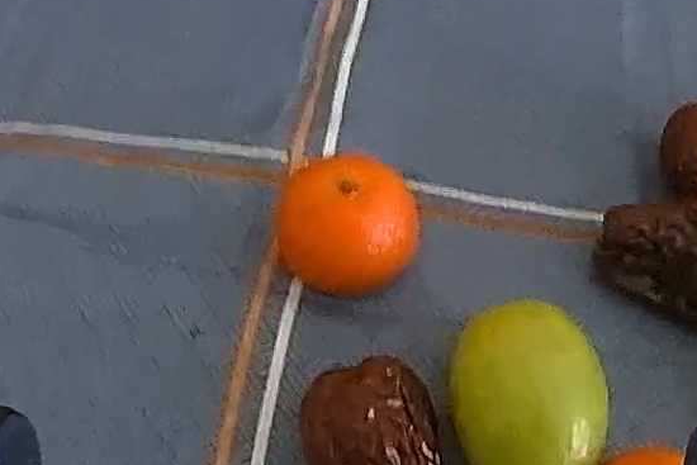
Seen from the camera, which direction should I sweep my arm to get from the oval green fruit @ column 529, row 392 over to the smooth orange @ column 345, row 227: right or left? Left
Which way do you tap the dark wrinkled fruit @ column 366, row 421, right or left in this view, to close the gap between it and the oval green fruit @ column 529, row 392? Right
